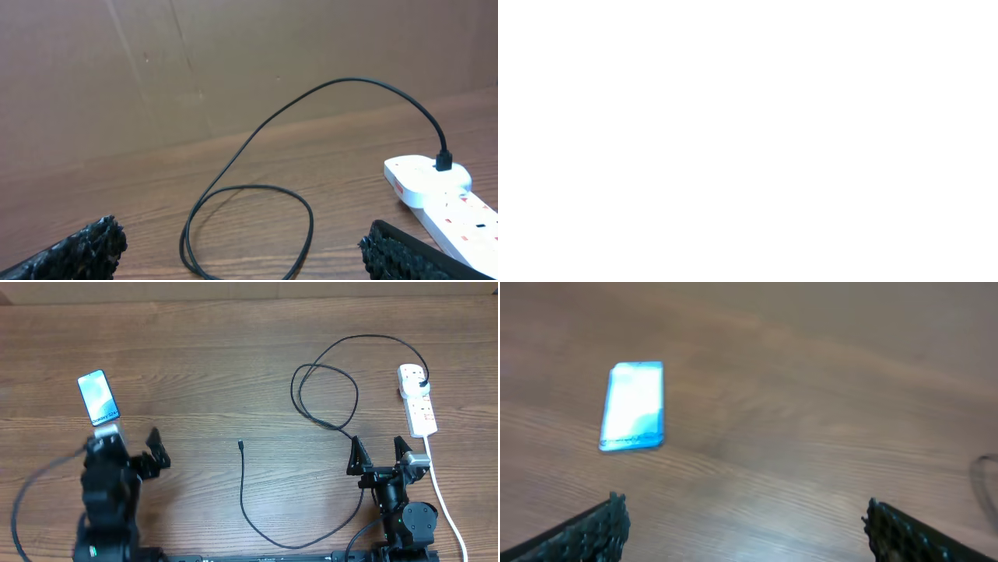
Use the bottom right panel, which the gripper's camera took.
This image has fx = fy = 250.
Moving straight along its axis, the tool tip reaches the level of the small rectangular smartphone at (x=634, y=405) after 262mm.
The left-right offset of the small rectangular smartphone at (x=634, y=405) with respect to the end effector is 165mm to the left.
